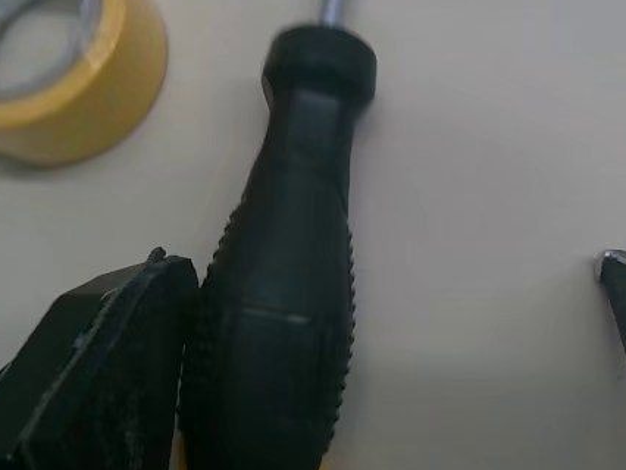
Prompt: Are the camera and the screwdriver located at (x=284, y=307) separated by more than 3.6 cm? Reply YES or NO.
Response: YES

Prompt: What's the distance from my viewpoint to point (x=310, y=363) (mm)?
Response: roughly 83 mm

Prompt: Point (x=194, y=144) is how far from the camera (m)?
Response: roughly 0.110 m

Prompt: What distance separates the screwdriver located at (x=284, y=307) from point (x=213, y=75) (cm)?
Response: roughly 5.3 cm

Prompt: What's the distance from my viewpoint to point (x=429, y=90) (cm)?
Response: roughly 10.5 cm

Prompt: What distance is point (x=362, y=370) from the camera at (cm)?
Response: roughly 9.5 cm

